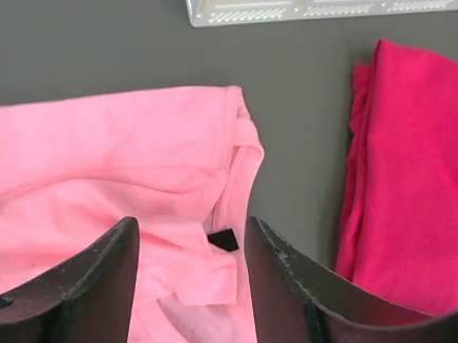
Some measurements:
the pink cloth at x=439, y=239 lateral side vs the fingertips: Right.
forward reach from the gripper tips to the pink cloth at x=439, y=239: 6 centimetres.
